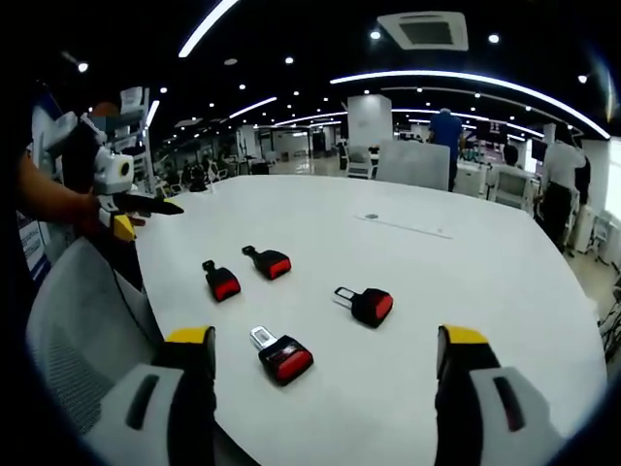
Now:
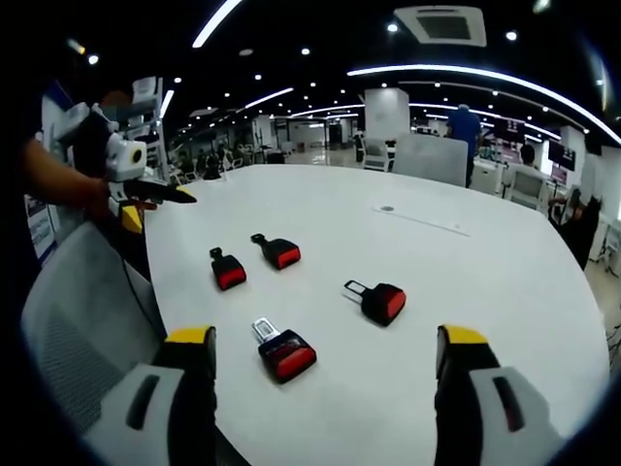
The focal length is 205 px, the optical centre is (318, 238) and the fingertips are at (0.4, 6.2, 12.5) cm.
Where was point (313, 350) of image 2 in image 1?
[310, 353]
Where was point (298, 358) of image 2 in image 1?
[296, 361]
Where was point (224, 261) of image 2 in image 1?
[217, 274]
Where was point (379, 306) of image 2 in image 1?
[368, 309]
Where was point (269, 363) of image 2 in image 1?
[269, 368]
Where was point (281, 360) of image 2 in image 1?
[280, 364]
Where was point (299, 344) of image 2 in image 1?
[296, 348]
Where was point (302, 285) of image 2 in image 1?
[294, 294]
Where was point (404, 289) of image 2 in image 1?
[390, 293]
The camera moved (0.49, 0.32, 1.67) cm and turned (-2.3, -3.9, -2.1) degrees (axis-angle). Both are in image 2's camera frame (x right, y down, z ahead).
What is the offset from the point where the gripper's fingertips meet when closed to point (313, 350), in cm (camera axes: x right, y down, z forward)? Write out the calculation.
Same point in image 1: (310, 353)
Lens distortion: too large to triangulate
Depth by eye ≈ 18.6 cm
Right of the camera ≈ -0.4 cm
Down from the camera ≈ 11.5 cm
Offset = (right, down, depth) - fingertips = (-0.4, 11.5, 18.6) - (0.4, 6.2, 12.5) = (-0.8, 5.3, 6.1) cm
Between the fingers? no
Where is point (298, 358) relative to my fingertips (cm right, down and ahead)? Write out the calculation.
Same point in image 1: (296, 361)
Lens distortion: too large to triangulate
Depth by eye ≈ 17.5 cm
Right of the camera ≈ -1.9 cm
Down from the camera ≈ 11.8 cm
Offset = (right, down, depth) - fingertips = (-1.9, 11.8, 17.5) - (0.4, 6.2, 12.5) = (-2.3, 5.6, 5.0) cm
Between the fingers? no
